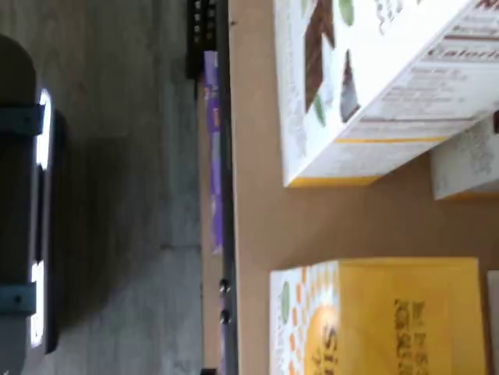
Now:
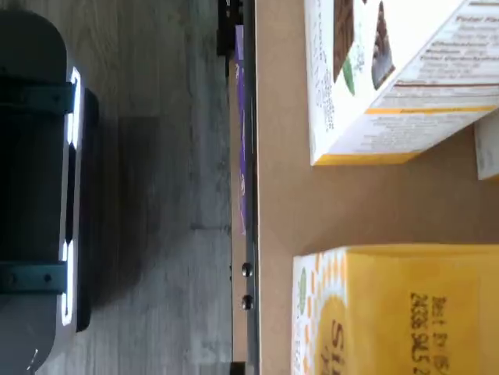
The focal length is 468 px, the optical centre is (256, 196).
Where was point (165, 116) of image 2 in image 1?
[134, 137]
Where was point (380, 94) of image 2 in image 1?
[348, 127]
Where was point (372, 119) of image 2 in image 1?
[340, 147]
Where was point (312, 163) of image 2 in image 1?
[285, 185]
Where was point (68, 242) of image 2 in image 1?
[37, 263]
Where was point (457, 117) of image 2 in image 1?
[414, 146]
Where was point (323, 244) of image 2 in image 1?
[298, 260]
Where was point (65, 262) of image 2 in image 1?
[34, 283]
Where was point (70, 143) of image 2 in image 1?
[39, 165]
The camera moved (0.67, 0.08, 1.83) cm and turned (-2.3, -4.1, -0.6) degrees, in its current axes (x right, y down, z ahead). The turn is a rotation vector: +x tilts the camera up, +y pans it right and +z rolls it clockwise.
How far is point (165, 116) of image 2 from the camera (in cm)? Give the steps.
In image 1: (134, 137)
Lens distortion: small
Corrected for the turn = (134, 137) rotated by (2.3, 4.1, 0.6) degrees = (169, 118)
Parallax in x = 169 - 165 = 4 px, too small to triangulate
Estimated depth ≈ 103.3 cm
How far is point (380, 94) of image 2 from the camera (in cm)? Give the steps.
In image 1: (348, 127)
Lens distortion: small
Corrected for the turn = (348, 127) rotated by (2.3, 4.1, 0.6) degrees = (385, 107)
Parallax in y = 107 - 94 = 13 px
Pixels from centre = 107 - 196 = -89 px
Depth = (focal length × move down - pixels from centre × move ahead) / parallax = (468 × 0.08 - (-89) × 1.83) / 13 = (37.44 - (-162.87)) / 13 = 200.31 / 13 = 15.4 cm
